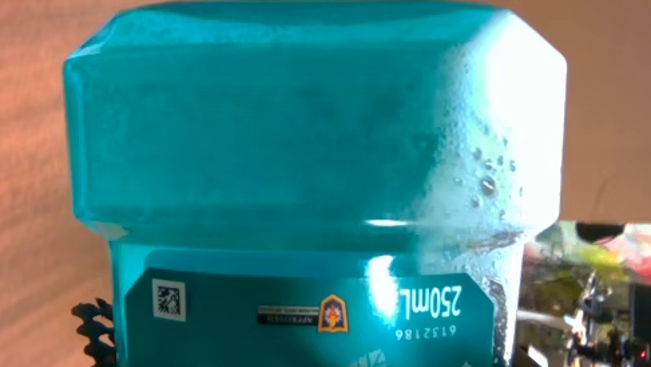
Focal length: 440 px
Point (91, 256) — depth?
~33.8cm.
What's the depth to point (16, 350)?
~29.9cm.
How far into the scene is point (298, 281), counting from the camera?
~5.8cm.
Guess how far point (428, 62) is from the lens.
~5.7cm.
Tell me the distance from the viewpoint to point (151, 326).
~6.3cm.
